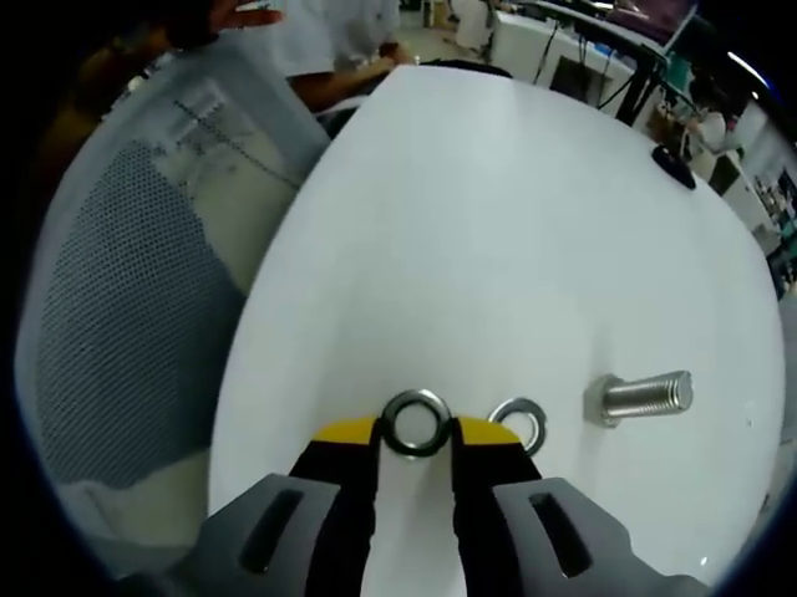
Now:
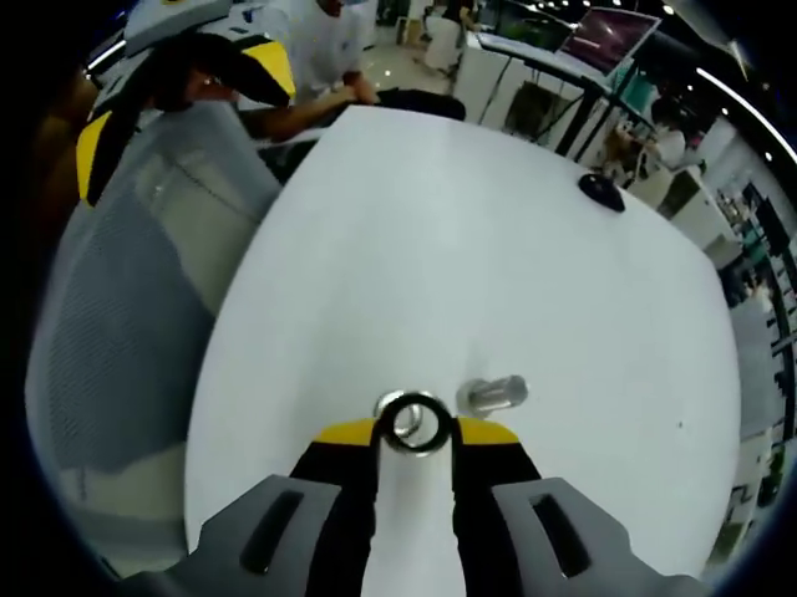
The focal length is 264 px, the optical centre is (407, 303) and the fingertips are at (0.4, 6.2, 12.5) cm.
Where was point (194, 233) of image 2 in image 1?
[226, 203]
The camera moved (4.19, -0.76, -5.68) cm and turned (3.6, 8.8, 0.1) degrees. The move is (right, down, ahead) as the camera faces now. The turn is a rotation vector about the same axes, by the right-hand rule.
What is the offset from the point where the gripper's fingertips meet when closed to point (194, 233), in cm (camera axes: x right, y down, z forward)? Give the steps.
Match in image 1: (226, 203)
Lens distortion: too large to triangulate
Depth ≈ 19.7 cm
Right of the camera ≈ -21.7 cm
Down from the camera ≈ -7.1 cm
From the fingertips = (right, down, depth) - fingertips = (-21.7, -7.1, 19.7) - (0.4, 6.2, 12.5) = (-22.1, -13.3, 7.2) cm
Would closing now pinch that exact spot? no
